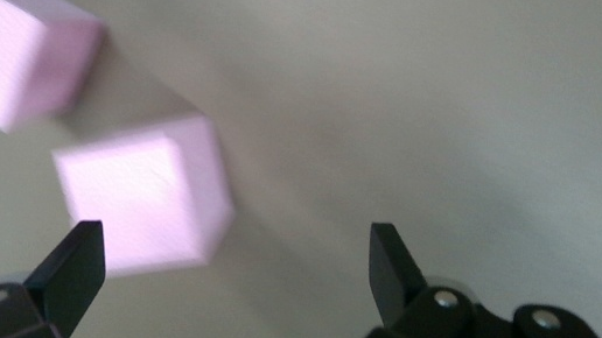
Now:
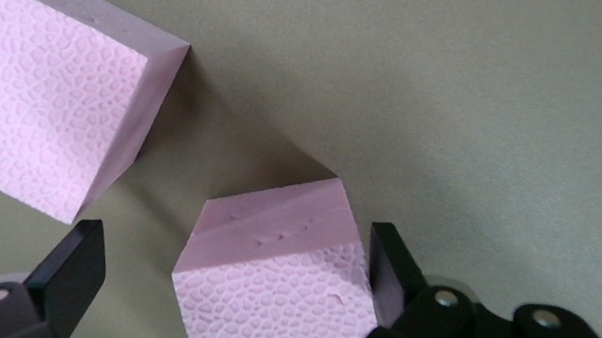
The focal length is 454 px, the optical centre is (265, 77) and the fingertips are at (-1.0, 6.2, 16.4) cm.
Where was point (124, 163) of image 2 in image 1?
[52, 100]
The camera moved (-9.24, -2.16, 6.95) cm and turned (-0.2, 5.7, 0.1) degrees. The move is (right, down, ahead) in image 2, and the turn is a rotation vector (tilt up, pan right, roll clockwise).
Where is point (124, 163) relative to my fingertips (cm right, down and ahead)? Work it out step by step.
In image 1: (52, 100)
Lens distortion: small
Corrected for the turn = (52, 100) rotated by (0.2, -5.7, -0.1) degrees = (-6, 100)
Disparity in x = -6 - 124 = -130 px
Pixels from centre = -6 - 265 = -271 px
Depth = (focal length * move right - pixels from centre * move ahead) / disparity = (454 * (-9.24) - (-271) * 6.95) / (-130) = (-4194.96 - (-1883.45)) / (-130) = -2311.51 / (-130) = 17.8 cm
Right of the camera = (x - centre x) * depth / focal length = (124 - 265) * 17.8 / 454 = -5.5 cm
Down from the camera = (y - centre y) * depth / focal length = (163 - 77) * 17.8 / 454 = 3.4 cm
From the fingertips = (right, down, depth) - fingertips = (-5.5, 3.4, 17.8) - (-1.0, 6.2, 16.4) = (-4.5, -2.8, 1.4) cm
Is that point where the fingertips would close? no
